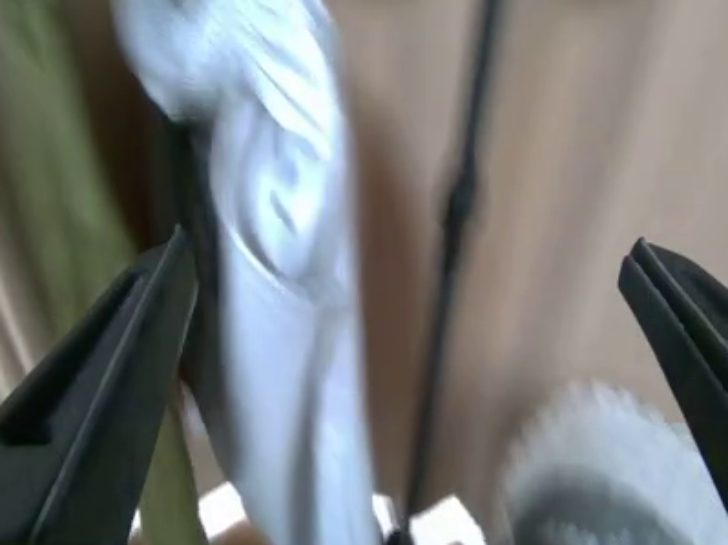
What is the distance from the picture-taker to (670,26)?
55.4 cm

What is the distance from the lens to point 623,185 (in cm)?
66.0

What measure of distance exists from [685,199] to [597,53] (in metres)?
0.220

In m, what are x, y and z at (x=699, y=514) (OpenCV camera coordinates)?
(0.452, 0.327, 0.775)

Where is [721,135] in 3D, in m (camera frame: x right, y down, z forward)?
(0.383, -0.146, 0.627)

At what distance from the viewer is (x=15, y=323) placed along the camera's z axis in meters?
0.796

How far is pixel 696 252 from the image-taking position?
717mm

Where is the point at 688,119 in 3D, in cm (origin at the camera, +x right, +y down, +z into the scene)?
(34.0, -16.0, 61.3)

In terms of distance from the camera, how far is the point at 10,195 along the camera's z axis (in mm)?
671

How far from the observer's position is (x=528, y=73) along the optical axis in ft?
1.880

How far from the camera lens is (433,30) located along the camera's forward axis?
0.552 meters

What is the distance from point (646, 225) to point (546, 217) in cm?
12.7

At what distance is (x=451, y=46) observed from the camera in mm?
561

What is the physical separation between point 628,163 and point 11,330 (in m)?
0.816

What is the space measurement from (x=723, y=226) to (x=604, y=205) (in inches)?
6.30

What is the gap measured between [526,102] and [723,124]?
0.220 metres

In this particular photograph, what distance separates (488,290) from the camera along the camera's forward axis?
74.8 cm

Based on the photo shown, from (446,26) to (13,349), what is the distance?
0.719m
